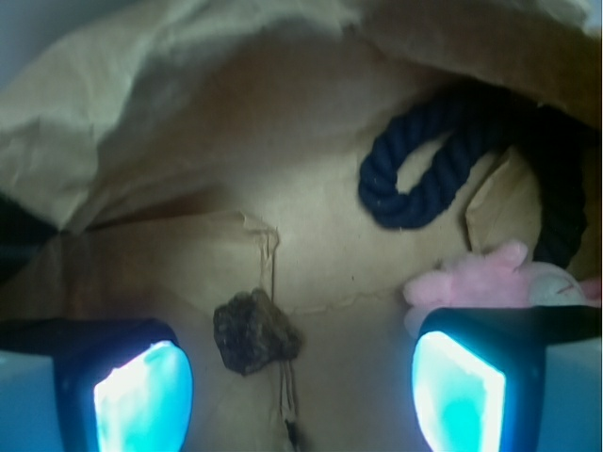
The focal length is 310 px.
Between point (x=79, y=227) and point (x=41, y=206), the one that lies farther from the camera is point (x=79, y=227).
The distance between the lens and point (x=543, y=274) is 11.4 cm.
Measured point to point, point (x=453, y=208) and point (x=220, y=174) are 11.6 cm apart.
